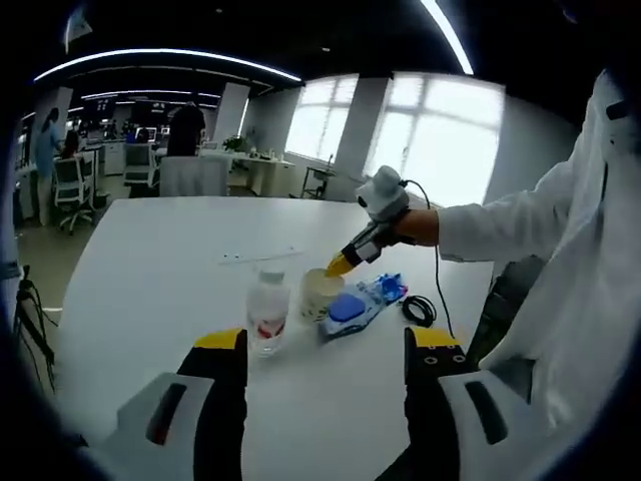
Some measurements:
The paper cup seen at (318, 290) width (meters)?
I'd put it at 0.053 m.
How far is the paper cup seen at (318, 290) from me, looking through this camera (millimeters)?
323 mm, roughly.
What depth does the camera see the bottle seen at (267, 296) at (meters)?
Somewhere near 0.259 m.
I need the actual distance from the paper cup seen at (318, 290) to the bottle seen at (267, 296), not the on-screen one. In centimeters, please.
That's roughly 9.1 cm.
